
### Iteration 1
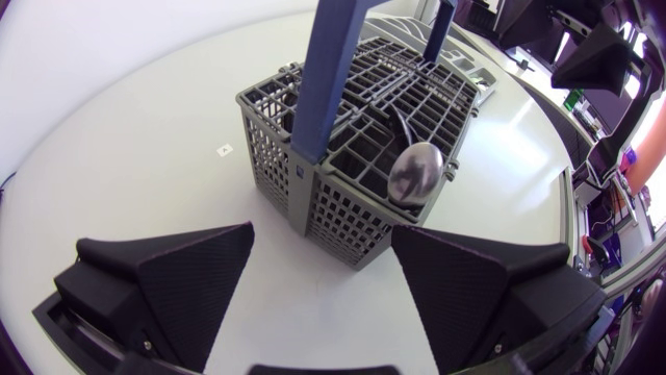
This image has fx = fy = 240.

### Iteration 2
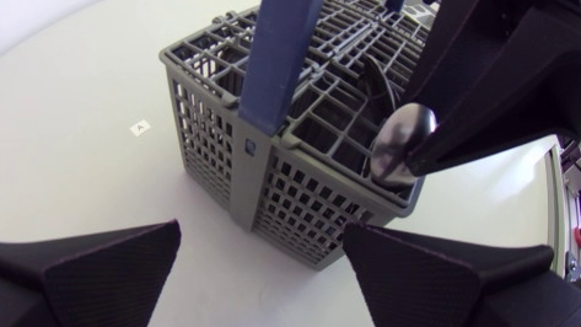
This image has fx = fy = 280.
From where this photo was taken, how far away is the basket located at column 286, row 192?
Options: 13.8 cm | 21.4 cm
13.8 cm
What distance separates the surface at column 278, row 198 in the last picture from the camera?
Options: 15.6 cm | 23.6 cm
15.6 cm
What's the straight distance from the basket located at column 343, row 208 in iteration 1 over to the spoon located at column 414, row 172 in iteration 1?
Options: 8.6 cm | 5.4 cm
5.4 cm
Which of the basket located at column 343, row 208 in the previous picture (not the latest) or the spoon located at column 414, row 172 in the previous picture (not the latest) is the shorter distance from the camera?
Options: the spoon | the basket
the spoon
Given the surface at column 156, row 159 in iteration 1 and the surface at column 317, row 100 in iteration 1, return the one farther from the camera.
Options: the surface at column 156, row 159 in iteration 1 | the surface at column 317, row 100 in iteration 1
the surface at column 156, row 159 in iteration 1
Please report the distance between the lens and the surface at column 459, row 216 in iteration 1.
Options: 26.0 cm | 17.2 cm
26.0 cm
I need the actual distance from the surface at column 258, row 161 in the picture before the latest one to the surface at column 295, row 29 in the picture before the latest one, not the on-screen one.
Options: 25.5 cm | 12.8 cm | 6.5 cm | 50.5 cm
50.5 cm
